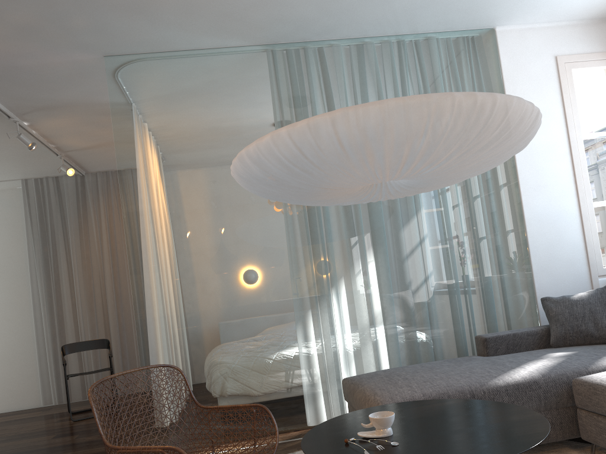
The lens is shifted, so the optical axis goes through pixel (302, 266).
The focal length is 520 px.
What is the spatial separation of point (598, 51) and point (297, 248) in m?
2.81

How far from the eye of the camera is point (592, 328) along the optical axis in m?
3.24

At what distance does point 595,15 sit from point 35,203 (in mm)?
6072

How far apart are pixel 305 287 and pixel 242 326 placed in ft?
1.66

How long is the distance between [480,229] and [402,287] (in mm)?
737

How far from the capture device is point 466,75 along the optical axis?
3.90m

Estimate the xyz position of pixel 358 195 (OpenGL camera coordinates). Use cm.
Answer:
(28, 36, -268)

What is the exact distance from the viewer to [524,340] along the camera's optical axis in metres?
3.44

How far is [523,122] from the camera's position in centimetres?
210

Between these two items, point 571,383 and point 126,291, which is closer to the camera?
point 571,383

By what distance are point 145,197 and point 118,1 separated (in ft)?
3.92

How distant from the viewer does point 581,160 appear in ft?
13.0

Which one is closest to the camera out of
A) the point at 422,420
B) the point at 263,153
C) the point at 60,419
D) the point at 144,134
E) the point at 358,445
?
the point at 358,445

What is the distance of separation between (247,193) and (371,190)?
1224mm

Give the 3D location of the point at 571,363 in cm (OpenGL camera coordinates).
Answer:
(143, -52, -280)

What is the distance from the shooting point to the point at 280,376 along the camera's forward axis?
11.8ft

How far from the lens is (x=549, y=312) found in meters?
3.47

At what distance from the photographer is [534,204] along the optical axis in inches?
154

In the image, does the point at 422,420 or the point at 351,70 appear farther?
the point at 351,70

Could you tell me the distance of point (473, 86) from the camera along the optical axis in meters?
3.91

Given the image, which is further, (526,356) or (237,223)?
(237,223)

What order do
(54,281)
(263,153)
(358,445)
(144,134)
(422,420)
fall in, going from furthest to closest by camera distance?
(54,281), (144,134), (263,153), (422,420), (358,445)

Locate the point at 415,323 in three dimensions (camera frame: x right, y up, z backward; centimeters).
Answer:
(80, -41, -374)
